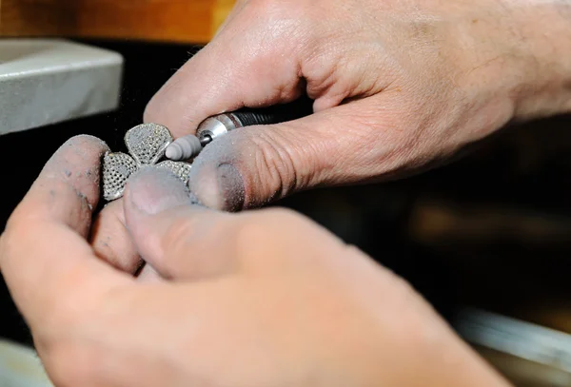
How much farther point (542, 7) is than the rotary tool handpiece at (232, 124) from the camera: 0.049 m.
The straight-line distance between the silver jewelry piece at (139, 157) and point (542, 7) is 0.168 m.
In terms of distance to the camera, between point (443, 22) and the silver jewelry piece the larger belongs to point (443, 22).
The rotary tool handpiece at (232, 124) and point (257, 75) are 0.019 m apart.
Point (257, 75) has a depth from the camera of 0.284 m.
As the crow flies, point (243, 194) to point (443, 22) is 0.104 m.
